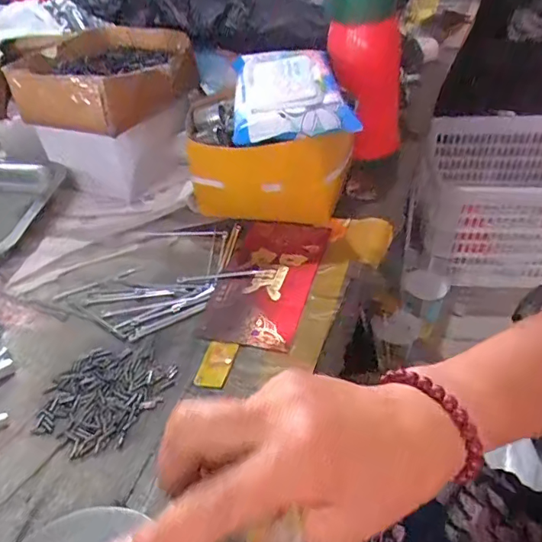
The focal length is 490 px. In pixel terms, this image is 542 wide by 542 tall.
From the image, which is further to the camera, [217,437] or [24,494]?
[24,494]

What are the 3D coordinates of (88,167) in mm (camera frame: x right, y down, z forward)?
(-223, -126, 596)

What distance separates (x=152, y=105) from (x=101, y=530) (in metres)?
0.42

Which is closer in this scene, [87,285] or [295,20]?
[87,285]

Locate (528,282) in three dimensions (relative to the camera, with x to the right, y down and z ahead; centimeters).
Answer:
(68.9, 3.0, 130.9)

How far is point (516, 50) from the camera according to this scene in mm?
1132

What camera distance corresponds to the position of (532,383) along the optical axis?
304 mm

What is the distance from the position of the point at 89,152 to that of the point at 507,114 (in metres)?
1.47

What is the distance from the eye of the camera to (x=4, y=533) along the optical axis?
30.7 centimetres

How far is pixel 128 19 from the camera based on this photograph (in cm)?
63.8

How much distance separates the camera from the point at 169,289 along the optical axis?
46.3 cm

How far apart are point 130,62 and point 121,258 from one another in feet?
0.85

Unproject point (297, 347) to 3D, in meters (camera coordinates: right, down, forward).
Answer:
(0.021, 0.062, 0.396)

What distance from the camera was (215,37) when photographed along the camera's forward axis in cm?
62.8

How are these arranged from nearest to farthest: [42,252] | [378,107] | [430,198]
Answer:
[42,252] < [378,107] < [430,198]

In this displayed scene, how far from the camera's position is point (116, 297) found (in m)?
0.47

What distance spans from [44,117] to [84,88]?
0.08 m

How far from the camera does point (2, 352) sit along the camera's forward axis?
1.372 ft

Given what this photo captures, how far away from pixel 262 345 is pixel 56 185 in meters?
0.37

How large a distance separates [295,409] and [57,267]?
381 mm

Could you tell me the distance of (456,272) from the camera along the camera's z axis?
1276 mm

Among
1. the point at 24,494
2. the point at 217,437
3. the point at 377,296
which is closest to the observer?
the point at 217,437

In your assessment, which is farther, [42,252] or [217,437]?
[42,252]
